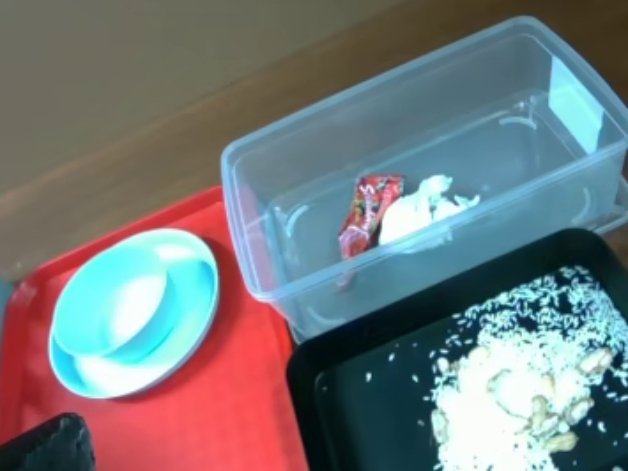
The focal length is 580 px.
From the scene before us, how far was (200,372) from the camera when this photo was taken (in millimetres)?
526

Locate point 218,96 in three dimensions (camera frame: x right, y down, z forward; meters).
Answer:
(-0.123, -0.183, 0.767)

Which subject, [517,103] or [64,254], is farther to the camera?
[64,254]

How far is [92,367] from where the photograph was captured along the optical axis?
558 millimetres

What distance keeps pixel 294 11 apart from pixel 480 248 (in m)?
0.434

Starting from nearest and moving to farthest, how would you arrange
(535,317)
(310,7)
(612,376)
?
1. (612,376)
2. (535,317)
3. (310,7)

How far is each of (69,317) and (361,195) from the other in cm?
30.8

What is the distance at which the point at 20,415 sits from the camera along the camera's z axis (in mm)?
569

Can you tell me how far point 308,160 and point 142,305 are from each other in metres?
0.222

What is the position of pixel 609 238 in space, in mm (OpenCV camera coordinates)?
(245, 2, 454)

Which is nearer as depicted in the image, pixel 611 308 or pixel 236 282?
pixel 611 308

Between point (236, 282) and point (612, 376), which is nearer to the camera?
point (612, 376)

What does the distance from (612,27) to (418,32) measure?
224 millimetres

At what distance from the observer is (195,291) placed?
56.1cm

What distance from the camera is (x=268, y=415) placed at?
1.567 ft

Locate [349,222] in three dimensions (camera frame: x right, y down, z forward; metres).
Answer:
(0.035, -0.013, 0.548)

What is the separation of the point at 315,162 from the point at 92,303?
0.874 ft

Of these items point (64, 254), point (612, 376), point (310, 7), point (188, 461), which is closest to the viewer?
point (612, 376)

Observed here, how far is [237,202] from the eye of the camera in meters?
0.486

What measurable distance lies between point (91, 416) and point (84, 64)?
418 mm

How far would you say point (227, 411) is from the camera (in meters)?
0.494

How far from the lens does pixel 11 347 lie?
0.620 m

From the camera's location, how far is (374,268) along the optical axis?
1.444 ft
